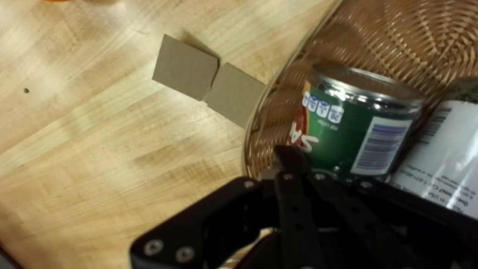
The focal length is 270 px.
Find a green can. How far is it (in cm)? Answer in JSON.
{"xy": [336, 130], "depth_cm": 14.8}
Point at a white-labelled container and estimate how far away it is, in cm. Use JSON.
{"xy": [437, 160], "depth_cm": 14.3}
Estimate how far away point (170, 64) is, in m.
0.24
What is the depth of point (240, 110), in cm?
24.2
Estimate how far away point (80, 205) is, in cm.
36.9
